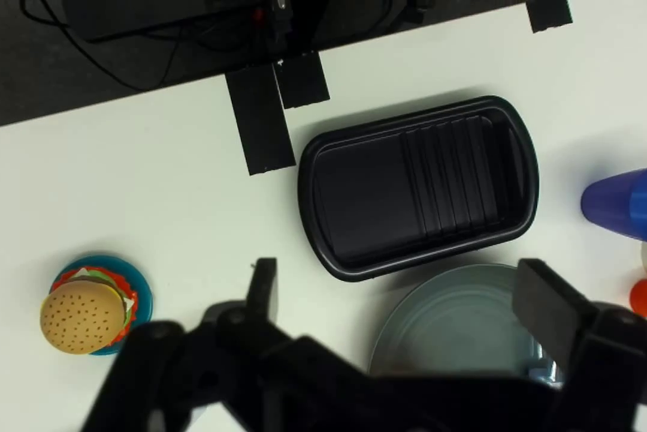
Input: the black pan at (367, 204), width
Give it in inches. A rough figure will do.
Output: about 6 inches
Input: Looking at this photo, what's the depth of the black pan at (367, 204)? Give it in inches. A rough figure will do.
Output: about 19 inches
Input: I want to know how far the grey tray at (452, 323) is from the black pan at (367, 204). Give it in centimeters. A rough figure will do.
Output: about 17 centimeters
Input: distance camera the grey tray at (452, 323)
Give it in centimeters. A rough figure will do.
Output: about 50 centimeters
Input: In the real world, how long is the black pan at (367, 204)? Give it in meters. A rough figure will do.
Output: about 0.26 meters
